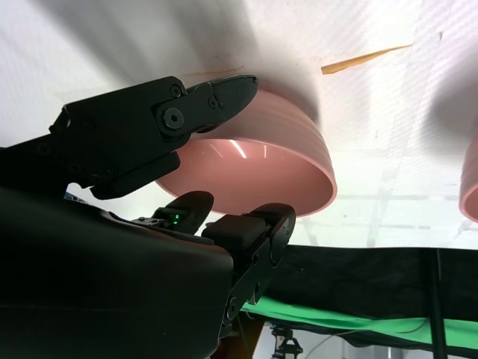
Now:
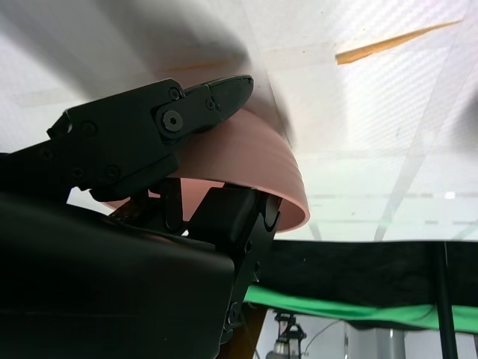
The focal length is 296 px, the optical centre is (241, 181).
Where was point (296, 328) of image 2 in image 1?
[292, 343]
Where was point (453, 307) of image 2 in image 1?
[445, 320]
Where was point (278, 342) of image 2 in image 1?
[274, 357]
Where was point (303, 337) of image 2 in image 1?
[299, 352]
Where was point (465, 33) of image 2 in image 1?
[416, 54]
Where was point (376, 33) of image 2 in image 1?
[350, 51]
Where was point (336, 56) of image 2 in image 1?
[321, 68]
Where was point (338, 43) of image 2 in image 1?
[322, 58]
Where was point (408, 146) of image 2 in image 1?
[386, 147]
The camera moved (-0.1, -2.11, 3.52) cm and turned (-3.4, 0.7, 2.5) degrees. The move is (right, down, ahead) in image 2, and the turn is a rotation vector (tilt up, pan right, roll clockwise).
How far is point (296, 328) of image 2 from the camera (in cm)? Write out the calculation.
In image 1: (292, 343)
Lens distortion: small
Corrected for the turn = (292, 343) rotated by (3.4, -0.7, -2.5) degrees = (293, 318)
Shift in y = 318 − 328 = -10 px
Pixels from centre = 318 − 181 = 137 px
Depth = (focal length × move down − pixels from centre × move ahead) ÷ shift = (296 × (-2.11) − 137 × 3.52) ÷ (-10) = (-624.56 − 482.24) ÷ (-10) = -1106.8 ÷ (-10) = 110.7 cm
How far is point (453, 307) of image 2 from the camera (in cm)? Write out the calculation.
In image 1: (445, 320)
Lens distortion: small
Corrected for the turn = (445, 320) rotated by (3.4, -0.7, -2.5) degrees = (440, 290)
Shift in y = 290 − 307 = -17 px
Pixels from centre = 290 − 181 = 109 px
Depth = (focal length × move down − pixels from centre × move ahead) ÷ shift = (296 × (-2.11) − 109 × 3.52) ÷ (-17) = (-624.56 − 383.68) ÷ (-17) = -1008.24 ÷ (-17) = 59.3 cm
